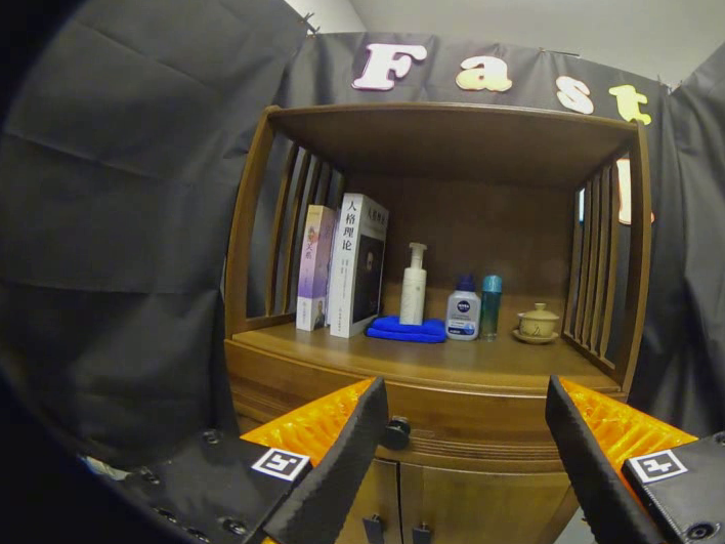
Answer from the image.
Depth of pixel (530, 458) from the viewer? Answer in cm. 31.6 centimeters
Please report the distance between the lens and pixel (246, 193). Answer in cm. 47.7 centimeters
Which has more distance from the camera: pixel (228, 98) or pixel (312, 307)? Pixel (228, 98)
